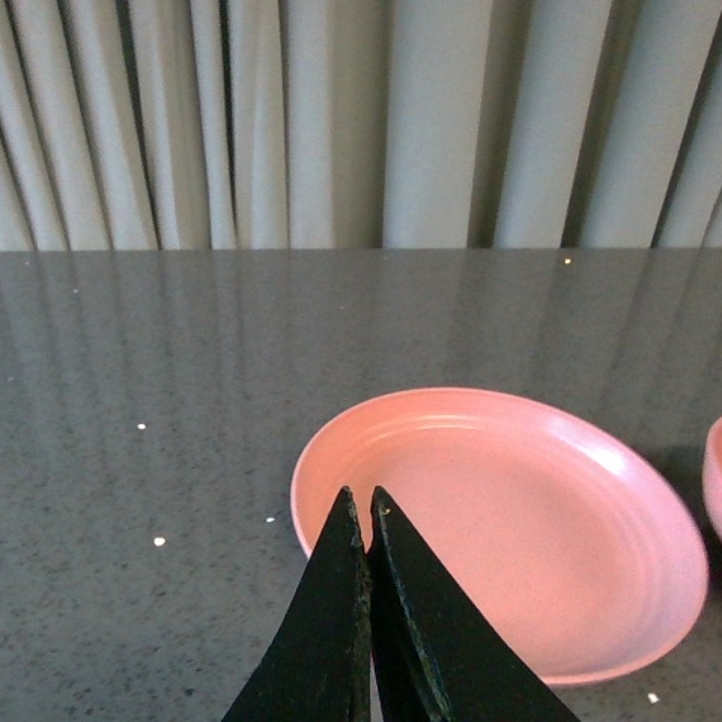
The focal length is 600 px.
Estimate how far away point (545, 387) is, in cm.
44.0
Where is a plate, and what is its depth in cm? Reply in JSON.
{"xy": [561, 533], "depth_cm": 31.0}
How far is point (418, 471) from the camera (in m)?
0.351
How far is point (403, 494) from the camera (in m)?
0.335
